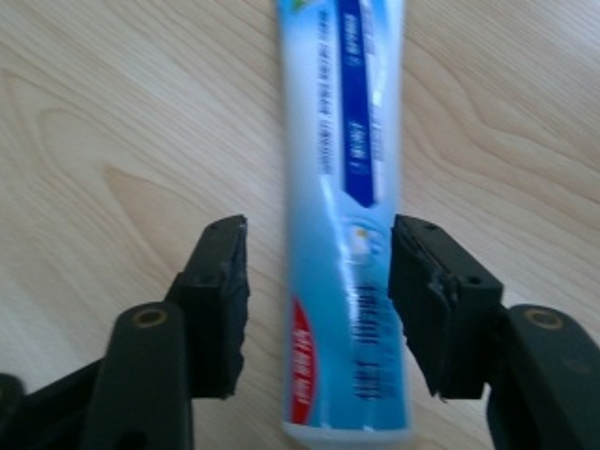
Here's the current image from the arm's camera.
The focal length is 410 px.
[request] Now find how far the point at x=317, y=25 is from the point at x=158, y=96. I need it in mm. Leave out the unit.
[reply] 75
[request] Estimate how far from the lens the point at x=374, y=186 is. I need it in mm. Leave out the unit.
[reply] 139
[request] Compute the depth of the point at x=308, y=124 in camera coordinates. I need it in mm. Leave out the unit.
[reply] 144
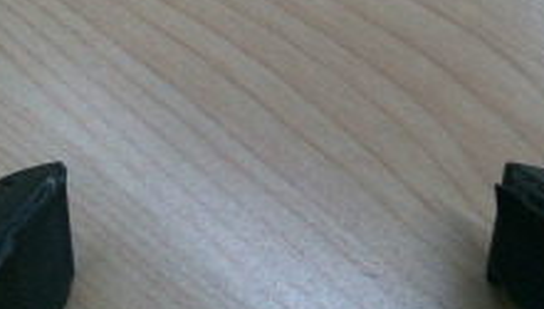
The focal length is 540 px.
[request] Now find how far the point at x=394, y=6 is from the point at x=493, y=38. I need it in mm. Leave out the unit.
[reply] 25
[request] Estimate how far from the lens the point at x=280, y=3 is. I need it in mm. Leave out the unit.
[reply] 137
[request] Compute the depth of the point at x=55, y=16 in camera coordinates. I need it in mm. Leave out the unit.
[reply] 132
